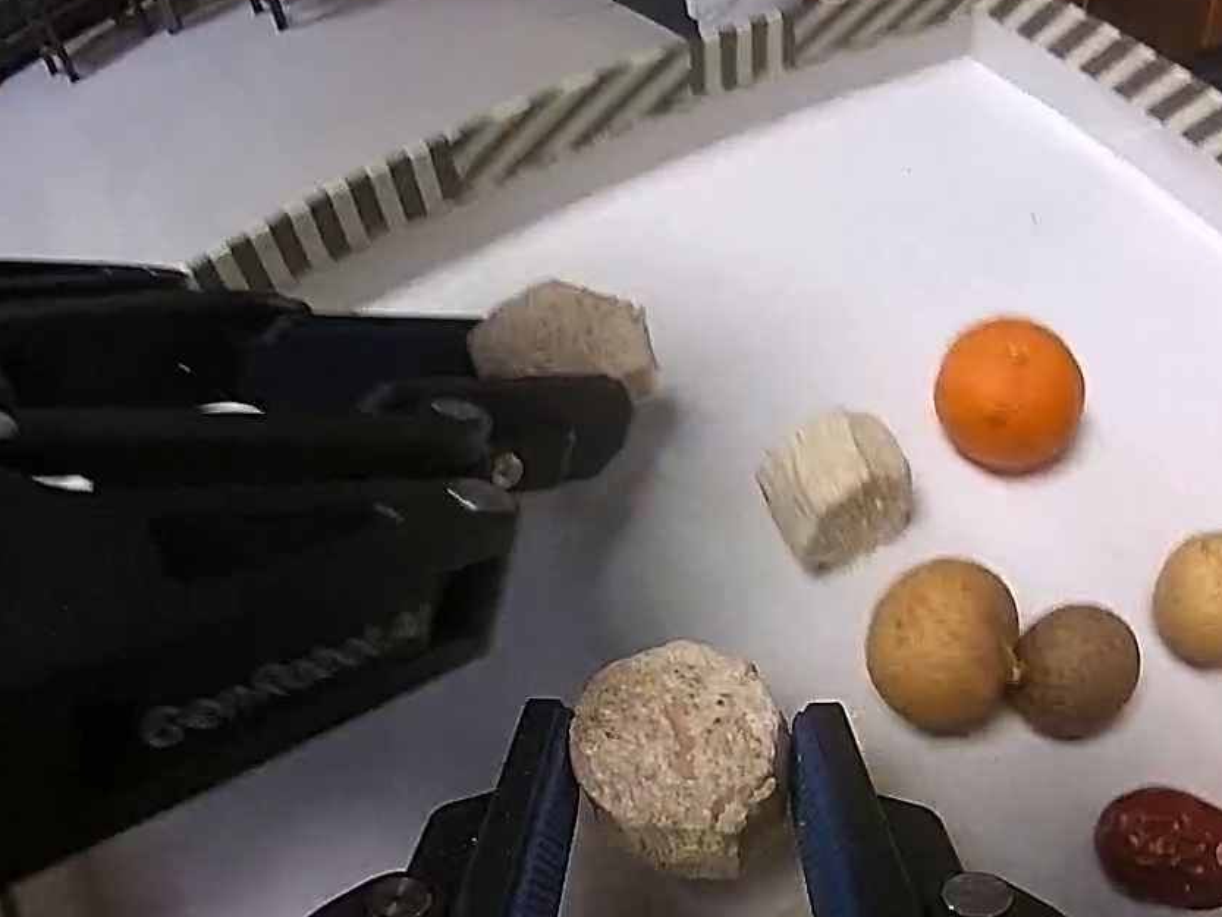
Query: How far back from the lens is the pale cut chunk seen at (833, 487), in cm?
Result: 14.9 centimetres
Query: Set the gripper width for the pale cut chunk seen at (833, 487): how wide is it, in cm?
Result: 2.6 centimetres
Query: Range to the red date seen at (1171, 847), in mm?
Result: 118 millimetres
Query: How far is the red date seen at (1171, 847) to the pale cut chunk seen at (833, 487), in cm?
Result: 8.2 centimetres
